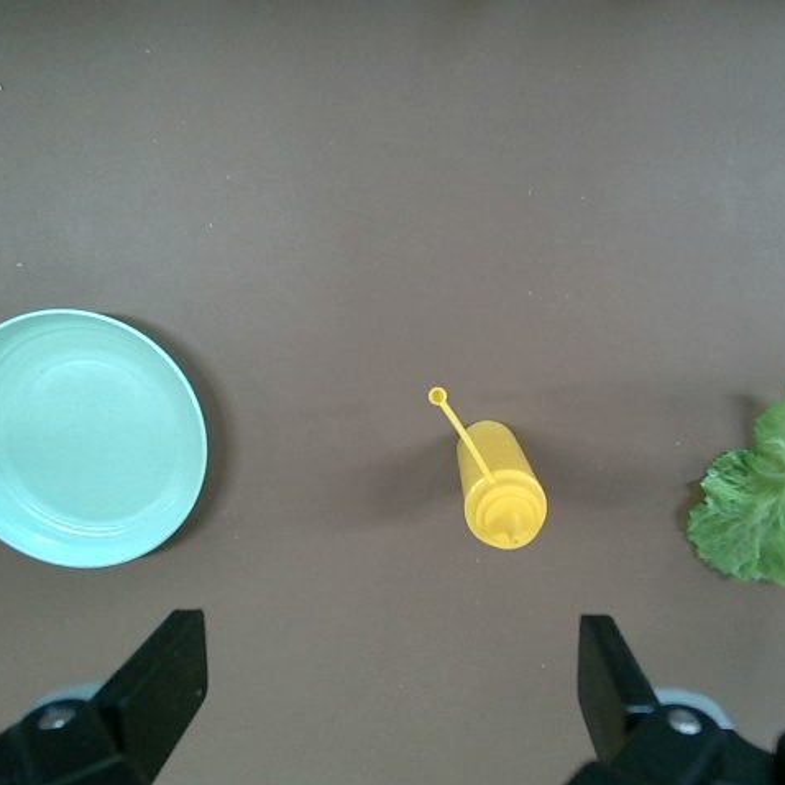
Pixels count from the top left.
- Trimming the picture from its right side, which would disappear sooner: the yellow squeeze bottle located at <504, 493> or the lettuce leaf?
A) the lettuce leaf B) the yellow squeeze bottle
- A
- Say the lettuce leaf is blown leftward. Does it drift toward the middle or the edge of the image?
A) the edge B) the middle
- B
